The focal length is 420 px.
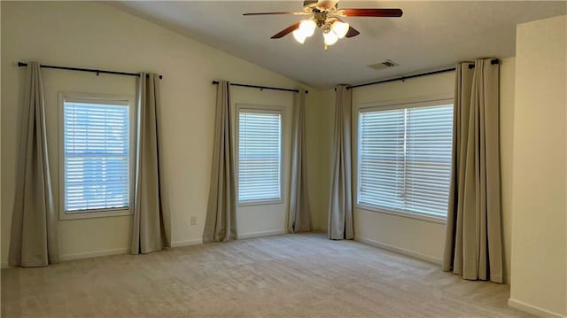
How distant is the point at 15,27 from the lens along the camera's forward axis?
15.9 ft

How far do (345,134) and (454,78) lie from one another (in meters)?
1.89

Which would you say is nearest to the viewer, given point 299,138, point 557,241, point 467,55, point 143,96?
point 557,241

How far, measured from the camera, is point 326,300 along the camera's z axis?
12.9 feet

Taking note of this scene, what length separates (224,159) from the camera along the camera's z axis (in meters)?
6.14

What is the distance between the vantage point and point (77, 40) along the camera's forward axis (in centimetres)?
521

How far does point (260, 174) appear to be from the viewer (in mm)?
6660

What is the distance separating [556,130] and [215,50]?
4438mm

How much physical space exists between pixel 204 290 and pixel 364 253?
7.68 ft

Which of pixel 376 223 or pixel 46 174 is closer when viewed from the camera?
pixel 46 174

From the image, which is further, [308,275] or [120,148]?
[120,148]

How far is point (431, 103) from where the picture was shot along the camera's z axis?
522 centimetres

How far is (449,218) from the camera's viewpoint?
4789 mm

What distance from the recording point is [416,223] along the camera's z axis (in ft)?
17.9

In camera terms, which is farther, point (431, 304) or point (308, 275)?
point (308, 275)

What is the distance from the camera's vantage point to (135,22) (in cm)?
556

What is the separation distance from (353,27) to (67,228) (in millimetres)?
4128

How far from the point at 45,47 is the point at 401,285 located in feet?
15.9

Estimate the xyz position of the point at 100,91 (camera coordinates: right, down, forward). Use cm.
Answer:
(-231, -85, 533)

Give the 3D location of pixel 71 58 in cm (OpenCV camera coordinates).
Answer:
(-259, -123, 517)

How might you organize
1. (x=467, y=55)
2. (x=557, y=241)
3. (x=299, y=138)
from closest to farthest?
(x=557, y=241), (x=467, y=55), (x=299, y=138)

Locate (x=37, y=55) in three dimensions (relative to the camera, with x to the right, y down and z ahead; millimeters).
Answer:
(-2888, -1218, 4969)

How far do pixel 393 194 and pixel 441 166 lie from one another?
35.1 inches
